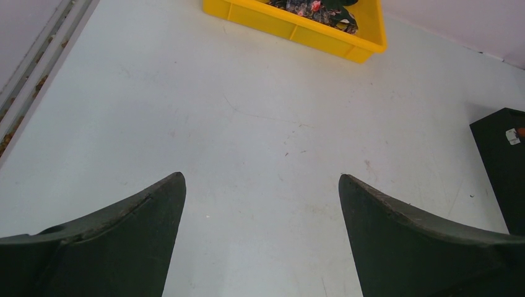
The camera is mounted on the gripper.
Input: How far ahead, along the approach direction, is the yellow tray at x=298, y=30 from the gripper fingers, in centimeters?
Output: 41.1
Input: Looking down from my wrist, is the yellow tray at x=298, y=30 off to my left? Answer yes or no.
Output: no
